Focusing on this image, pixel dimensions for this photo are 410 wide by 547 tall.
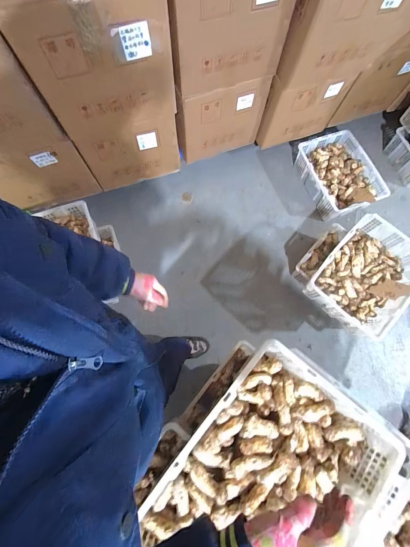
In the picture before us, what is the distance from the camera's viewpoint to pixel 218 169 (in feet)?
4.619

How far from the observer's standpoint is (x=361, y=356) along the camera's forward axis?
3.968 ft

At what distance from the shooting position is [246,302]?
4.262 feet

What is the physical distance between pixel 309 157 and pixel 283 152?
204 millimetres

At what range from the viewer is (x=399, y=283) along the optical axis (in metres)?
1.029

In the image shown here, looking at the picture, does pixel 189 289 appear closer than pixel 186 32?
No

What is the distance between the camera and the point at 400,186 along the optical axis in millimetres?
1433

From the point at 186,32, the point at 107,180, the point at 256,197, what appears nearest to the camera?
the point at 186,32

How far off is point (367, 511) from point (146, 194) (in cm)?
139.9

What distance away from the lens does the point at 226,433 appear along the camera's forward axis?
524 mm

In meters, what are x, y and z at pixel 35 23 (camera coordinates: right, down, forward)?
(-0.421, -0.619, 0.616)

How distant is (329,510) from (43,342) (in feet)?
1.205

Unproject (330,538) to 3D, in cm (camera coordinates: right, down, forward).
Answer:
(13.5, 28.5, 26.6)

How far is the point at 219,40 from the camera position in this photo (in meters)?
0.837

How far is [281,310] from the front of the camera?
50.48 inches

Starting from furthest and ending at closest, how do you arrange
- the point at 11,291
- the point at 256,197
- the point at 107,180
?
the point at 256,197
the point at 107,180
the point at 11,291

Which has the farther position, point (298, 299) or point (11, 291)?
point (298, 299)

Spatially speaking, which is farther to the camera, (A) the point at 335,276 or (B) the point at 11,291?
(A) the point at 335,276

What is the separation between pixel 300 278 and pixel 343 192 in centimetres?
52.9

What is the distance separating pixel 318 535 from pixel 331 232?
1216 mm

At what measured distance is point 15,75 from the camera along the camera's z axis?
69.7cm

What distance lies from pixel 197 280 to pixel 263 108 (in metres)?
0.897

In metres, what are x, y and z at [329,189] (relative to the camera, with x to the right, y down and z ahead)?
(0.677, -0.459, 1.323)
